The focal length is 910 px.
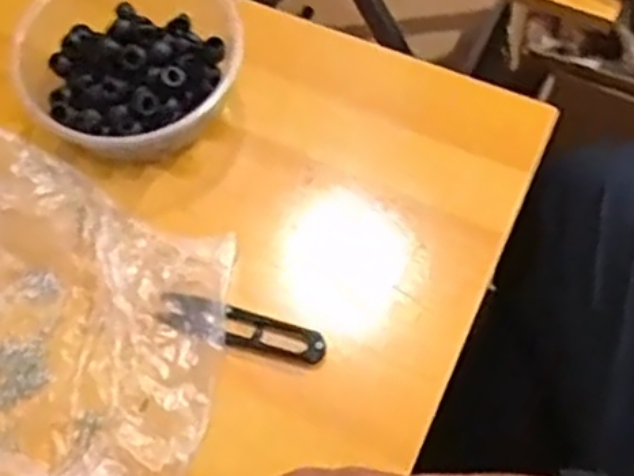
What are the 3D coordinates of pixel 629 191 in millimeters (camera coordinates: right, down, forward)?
(204, -31, 601)

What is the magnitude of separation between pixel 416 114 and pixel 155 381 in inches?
9.40

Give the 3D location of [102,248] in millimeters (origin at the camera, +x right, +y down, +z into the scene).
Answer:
(-130, 6, 545)

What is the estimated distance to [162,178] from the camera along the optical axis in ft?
1.919

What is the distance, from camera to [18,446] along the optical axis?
50.3 centimetres

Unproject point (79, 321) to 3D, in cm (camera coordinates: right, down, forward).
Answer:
(-14.1, 5.0, 53.6)

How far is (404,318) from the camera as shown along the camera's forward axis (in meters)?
0.541

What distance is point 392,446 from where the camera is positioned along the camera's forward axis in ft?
1.696

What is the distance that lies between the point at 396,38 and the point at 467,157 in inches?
18.76

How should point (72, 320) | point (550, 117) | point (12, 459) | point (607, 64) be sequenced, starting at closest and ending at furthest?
point (12, 459) → point (72, 320) → point (550, 117) → point (607, 64)

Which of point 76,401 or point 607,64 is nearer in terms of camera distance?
point 76,401

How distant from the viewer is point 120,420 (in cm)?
50.7

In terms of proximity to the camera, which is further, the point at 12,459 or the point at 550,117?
the point at 550,117

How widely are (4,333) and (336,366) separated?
19.4 centimetres

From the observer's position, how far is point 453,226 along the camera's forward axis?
567 millimetres

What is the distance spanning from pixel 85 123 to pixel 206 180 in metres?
0.085

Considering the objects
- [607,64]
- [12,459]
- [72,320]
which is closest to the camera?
[12,459]

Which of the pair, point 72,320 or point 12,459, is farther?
point 72,320

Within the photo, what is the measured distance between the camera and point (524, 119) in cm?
59.0

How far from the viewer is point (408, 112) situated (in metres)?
0.594

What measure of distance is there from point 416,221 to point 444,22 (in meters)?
0.782

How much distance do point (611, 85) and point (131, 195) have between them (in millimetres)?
553

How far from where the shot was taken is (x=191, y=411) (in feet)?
1.674
